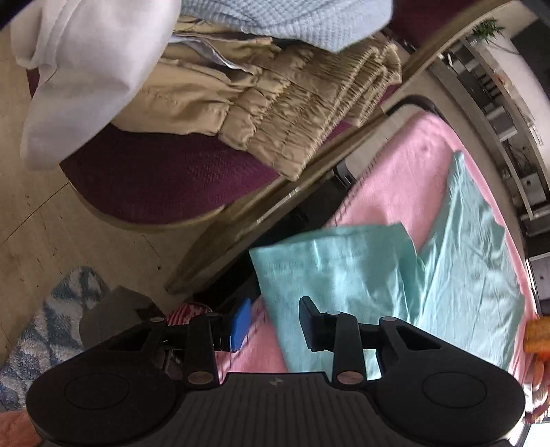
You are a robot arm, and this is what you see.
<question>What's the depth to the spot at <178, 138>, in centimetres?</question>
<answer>10.2 cm</answer>
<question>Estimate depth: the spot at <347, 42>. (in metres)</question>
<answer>0.099 m</answer>
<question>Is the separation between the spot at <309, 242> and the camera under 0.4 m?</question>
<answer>yep</answer>
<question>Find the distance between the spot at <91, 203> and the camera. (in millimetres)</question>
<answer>117 mm</answer>
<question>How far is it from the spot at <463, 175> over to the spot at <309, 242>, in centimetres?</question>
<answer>34.5 cm</answer>
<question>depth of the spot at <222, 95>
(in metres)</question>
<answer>0.101 m</answer>
